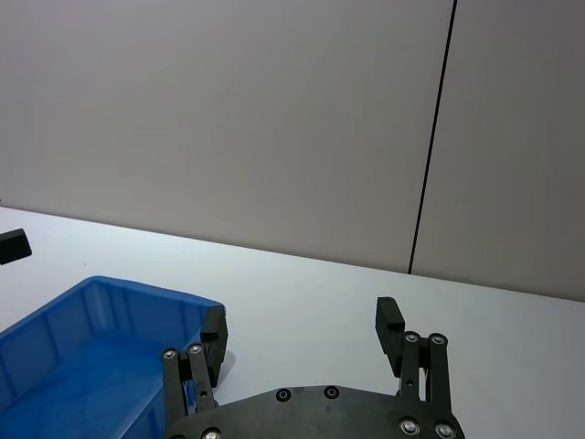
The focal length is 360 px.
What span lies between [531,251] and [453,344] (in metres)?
0.194

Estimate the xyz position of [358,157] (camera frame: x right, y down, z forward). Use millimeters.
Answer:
(100, -91, 529)

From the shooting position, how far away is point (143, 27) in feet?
1.808

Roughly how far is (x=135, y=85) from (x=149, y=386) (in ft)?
1.530

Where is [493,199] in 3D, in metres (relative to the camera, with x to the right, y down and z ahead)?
(0.280, -0.028, 0.494)

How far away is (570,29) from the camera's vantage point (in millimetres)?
404

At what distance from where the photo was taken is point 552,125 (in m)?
0.442

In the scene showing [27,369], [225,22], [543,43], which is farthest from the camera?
[225,22]

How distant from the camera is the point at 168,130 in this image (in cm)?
60.0

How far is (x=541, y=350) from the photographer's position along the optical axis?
0.420 m

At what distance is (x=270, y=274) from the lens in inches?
21.99

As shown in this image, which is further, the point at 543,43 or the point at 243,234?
the point at 243,234

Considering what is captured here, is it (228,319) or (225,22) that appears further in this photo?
(225,22)

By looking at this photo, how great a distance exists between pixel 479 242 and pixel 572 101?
0.208m

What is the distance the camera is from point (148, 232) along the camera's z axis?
26.50 inches

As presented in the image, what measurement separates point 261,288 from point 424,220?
0.260 m

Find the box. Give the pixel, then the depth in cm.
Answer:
(92, 347), 40.2 cm

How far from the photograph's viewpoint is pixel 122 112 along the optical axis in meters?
0.611
